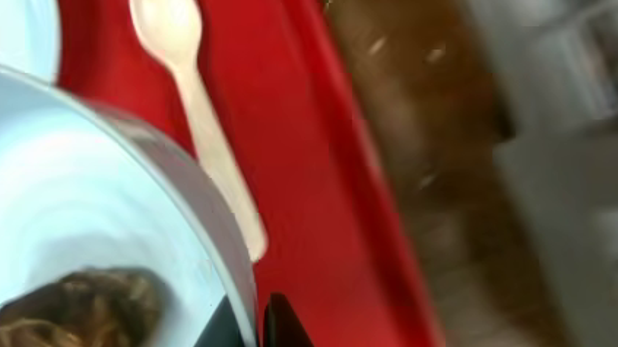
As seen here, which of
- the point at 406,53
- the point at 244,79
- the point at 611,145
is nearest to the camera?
the point at 611,145

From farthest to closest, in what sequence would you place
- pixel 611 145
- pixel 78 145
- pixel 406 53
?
pixel 406 53
pixel 611 145
pixel 78 145

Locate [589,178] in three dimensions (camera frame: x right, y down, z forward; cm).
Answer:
(12.5, 0.2, 22.6)

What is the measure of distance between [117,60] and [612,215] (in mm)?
241

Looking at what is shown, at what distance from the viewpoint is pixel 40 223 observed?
12.8 centimetres

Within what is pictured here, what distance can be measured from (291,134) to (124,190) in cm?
13.0

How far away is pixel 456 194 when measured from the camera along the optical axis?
0.882ft

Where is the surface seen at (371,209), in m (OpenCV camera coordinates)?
(0.031, 0.018, 0.249)

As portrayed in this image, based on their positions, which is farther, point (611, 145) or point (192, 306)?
point (611, 145)

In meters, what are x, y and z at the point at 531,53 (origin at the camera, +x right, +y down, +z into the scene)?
(0.100, -0.055, 0.223)

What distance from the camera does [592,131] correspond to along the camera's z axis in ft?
0.703

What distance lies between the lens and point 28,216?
127mm

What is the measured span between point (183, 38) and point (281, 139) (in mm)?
70

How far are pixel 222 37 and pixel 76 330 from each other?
0.163 m

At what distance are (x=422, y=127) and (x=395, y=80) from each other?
30mm

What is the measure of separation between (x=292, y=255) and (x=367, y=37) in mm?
123

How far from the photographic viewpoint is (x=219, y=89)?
0.776 feet

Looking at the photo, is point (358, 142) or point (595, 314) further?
point (595, 314)

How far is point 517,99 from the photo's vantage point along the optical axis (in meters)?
0.244

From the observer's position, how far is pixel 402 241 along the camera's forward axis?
0.247 metres

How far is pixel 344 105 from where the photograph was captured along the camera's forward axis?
239 millimetres

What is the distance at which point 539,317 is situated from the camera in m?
0.281

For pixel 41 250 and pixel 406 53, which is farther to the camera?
pixel 406 53
